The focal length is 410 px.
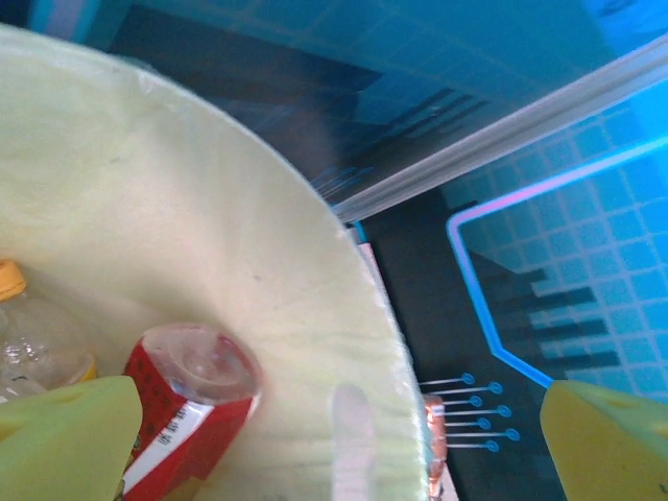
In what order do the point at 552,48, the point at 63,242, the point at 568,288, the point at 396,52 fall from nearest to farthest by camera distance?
the point at 63,242, the point at 396,52, the point at 552,48, the point at 568,288

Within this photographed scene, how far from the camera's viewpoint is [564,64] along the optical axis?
38.4cm

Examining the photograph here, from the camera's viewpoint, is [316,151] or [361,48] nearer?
[361,48]

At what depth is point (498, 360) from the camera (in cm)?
60.3

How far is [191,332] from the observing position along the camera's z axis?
25.4cm

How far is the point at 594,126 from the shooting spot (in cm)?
47.5

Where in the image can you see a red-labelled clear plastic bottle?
(185, 403)

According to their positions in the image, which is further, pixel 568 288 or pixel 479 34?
pixel 568 288

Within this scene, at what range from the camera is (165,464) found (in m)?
0.21

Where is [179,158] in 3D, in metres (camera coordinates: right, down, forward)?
(-0.065, -0.038, 0.169)

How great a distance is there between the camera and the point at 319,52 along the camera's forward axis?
0.23 metres

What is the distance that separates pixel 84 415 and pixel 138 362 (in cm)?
17.1

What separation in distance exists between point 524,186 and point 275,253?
444 mm

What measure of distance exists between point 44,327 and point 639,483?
30.4 cm

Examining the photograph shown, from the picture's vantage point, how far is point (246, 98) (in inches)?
9.83

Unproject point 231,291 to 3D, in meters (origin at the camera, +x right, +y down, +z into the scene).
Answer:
(-0.060, 0.024, 0.236)

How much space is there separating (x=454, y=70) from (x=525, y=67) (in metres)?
0.09

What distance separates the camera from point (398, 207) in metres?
0.66
